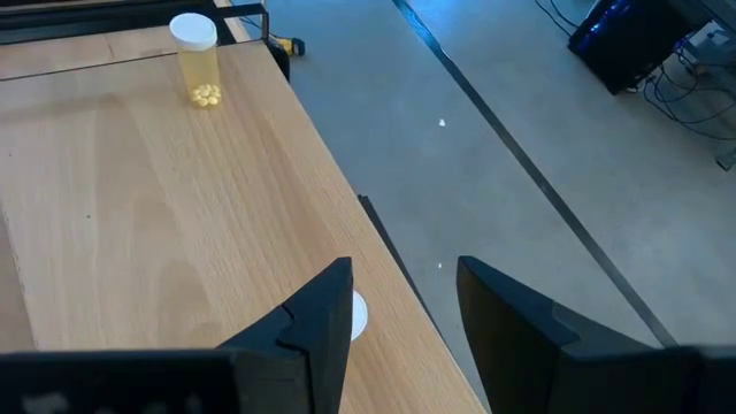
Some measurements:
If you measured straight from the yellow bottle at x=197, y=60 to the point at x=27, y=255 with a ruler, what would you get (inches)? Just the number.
5.9
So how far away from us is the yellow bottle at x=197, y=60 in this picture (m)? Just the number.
0.241
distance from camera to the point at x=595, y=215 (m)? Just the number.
1.719
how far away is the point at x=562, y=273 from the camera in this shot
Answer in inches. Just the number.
59.8
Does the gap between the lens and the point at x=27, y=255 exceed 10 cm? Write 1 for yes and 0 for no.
1
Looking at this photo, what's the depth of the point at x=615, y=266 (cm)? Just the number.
160.9
